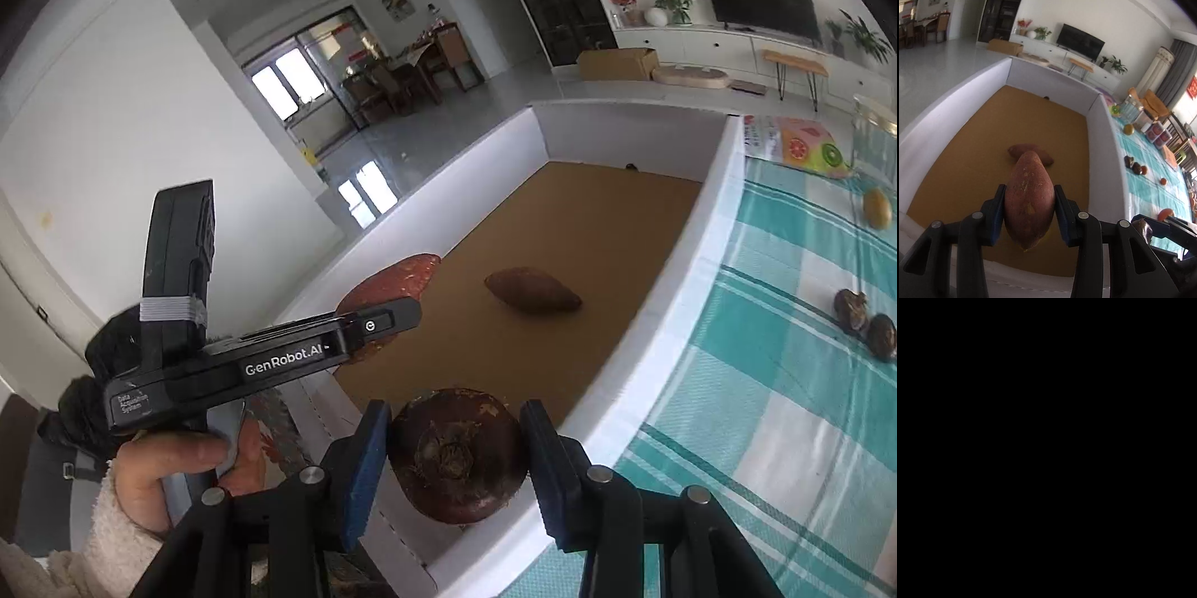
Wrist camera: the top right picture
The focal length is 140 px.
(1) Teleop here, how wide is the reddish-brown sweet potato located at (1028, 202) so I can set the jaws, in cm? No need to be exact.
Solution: The reddish-brown sweet potato located at (1028, 202) is approximately 3 cm in width.
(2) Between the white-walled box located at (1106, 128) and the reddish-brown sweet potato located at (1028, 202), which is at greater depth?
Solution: Out of the white-walled box located at (1106, 128) and the reddish-brown sweet potato located at (1028, 202), the one further from the camera is the white-walled box.
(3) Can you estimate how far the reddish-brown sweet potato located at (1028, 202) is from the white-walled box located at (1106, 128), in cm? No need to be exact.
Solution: A straight line from the white-walled box located at (1106, 128) to the reddish-brown sweet potato located at (1028, 202) would be 26 cm long.
